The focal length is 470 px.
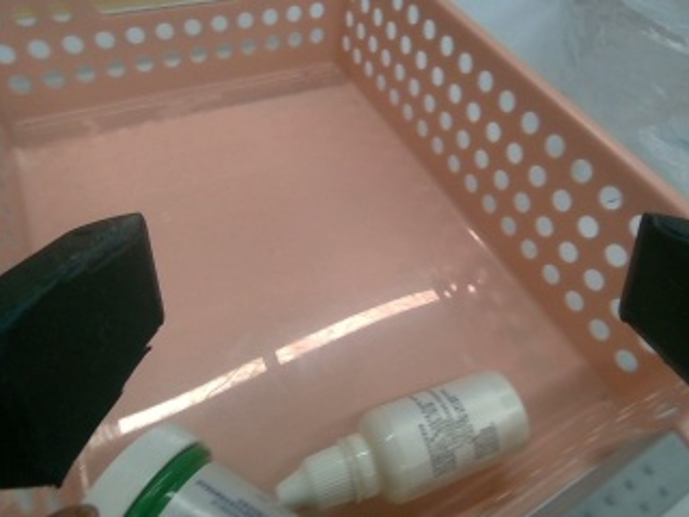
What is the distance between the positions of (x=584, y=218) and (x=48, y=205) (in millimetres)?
236

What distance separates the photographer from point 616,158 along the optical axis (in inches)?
6.12

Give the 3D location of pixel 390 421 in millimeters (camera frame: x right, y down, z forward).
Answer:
(15, 52, 148)

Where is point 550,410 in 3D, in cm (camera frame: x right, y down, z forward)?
(8.2, 6.1, 18.2)

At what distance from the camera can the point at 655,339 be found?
74 mm

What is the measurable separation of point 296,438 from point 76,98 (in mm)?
215

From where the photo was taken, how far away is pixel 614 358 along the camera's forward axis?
18.0 cm

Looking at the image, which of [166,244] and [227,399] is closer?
[227,399]

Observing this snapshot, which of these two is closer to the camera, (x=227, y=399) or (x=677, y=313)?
(x=677, y=313)

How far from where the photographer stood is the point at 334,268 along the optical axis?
21.7cm

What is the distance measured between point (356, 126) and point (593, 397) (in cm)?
18.9

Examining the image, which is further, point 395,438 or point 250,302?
point 250,302

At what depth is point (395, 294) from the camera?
0.211 metres

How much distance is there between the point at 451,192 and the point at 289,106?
113 mm

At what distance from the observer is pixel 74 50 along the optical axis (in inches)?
9.52

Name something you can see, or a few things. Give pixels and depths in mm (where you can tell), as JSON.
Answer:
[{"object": "small white dropper bottle", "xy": [418, 438], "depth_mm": 144}, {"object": "green band", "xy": [166, 485]}]

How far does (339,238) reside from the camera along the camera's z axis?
22.7cm

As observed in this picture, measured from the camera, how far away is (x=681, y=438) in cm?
9.8
